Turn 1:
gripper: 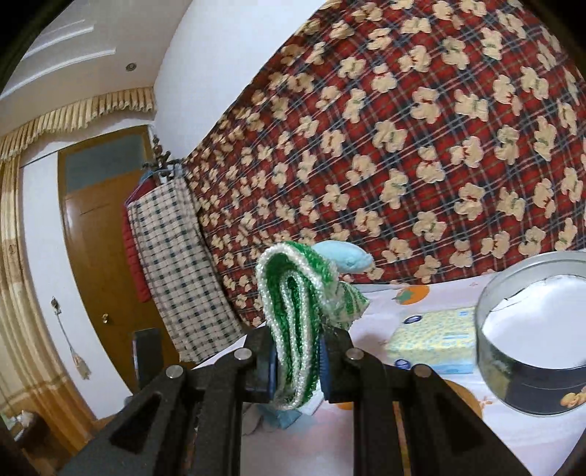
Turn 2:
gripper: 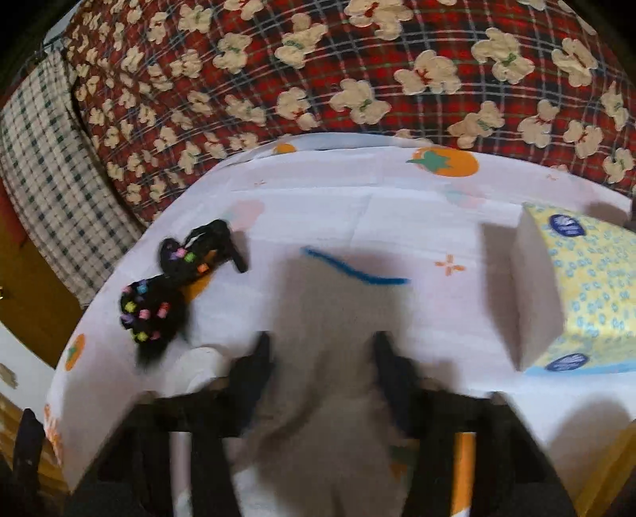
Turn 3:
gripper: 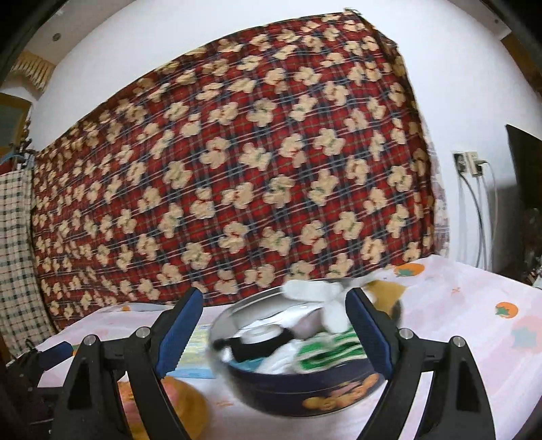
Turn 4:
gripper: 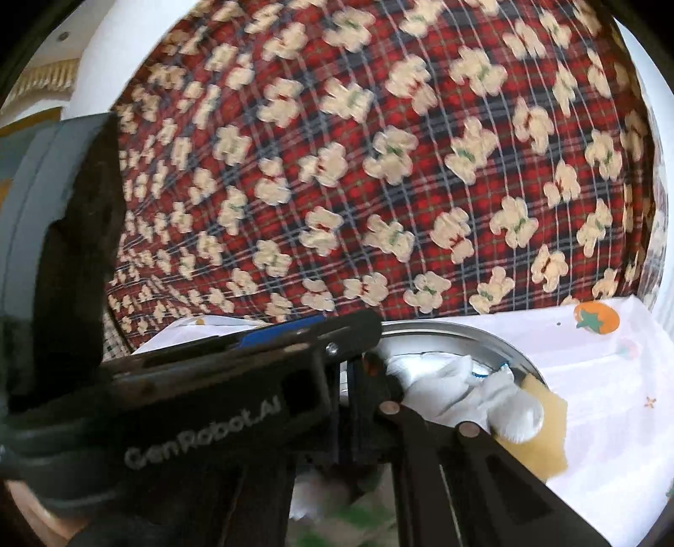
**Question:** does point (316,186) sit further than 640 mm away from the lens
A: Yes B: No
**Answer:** B

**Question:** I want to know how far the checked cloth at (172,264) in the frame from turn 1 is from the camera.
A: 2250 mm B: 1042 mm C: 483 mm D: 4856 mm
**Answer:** B

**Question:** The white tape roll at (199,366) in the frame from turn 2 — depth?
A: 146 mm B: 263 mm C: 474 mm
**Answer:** A

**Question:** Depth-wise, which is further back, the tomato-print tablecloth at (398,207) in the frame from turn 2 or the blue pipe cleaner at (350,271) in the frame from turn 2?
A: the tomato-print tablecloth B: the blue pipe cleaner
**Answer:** A

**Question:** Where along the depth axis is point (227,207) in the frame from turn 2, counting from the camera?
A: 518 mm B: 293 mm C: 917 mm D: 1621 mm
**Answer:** B

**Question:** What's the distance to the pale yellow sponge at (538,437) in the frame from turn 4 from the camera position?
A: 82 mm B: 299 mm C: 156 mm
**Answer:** A

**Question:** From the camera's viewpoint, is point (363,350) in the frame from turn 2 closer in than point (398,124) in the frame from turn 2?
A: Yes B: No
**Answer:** A

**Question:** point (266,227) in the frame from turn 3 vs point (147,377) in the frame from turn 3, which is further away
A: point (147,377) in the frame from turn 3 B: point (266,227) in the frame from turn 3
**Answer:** B

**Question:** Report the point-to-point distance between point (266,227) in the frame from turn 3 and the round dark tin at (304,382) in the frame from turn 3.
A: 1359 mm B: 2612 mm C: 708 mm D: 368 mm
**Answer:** D

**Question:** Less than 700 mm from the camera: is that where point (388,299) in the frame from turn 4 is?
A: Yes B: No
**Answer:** A

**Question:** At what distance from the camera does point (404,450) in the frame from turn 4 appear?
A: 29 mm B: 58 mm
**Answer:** B

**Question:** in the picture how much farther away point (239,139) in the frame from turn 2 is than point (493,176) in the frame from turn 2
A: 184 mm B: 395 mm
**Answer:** A

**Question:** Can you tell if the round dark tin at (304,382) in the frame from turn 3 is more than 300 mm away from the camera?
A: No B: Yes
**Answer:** A

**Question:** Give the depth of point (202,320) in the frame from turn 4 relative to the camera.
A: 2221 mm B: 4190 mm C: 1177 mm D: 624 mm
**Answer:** D

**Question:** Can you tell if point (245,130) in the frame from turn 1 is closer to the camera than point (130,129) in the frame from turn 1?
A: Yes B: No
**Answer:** A

